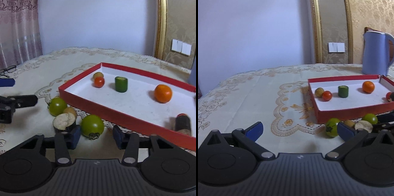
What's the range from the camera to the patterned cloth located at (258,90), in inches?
16.1 inches.

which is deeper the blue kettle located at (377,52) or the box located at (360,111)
The blue kettle.

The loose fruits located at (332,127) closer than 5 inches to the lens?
No.

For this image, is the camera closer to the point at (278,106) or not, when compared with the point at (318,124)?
No.

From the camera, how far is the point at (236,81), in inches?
21.5 inches.

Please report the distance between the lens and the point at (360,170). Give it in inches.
1.7 inches.

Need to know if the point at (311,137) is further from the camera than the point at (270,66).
No.

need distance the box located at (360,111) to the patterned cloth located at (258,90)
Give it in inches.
13.7 inches.

